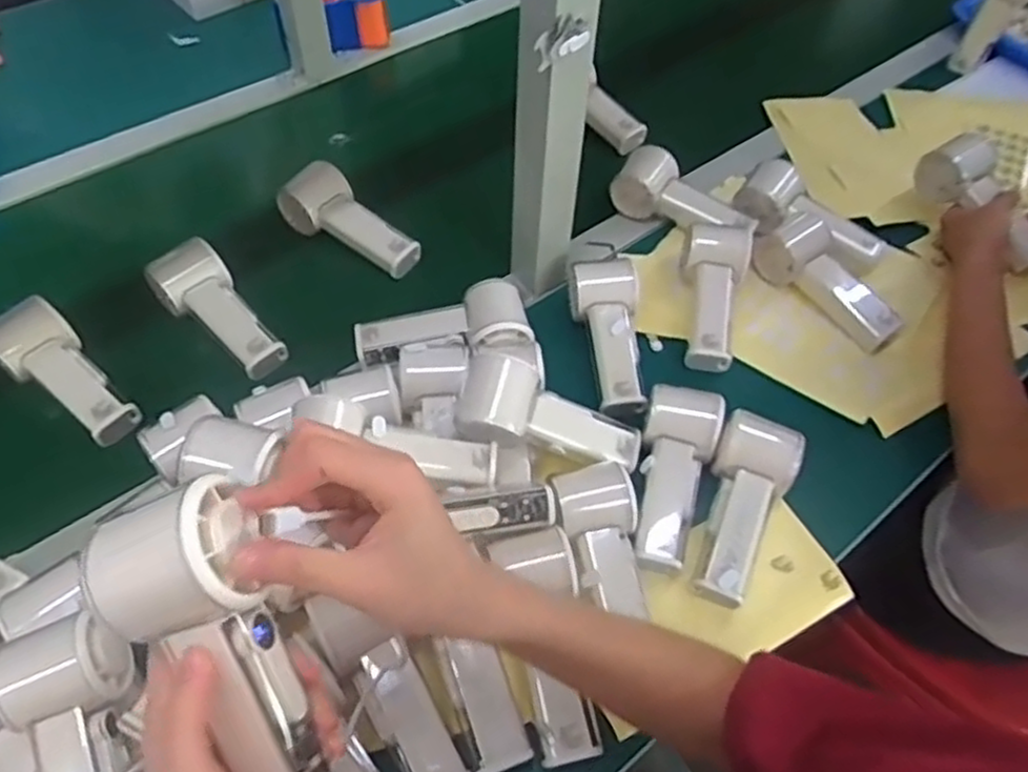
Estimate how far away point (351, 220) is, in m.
0.723
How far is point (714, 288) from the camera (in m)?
0.686
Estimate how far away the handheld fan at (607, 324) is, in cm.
67.7
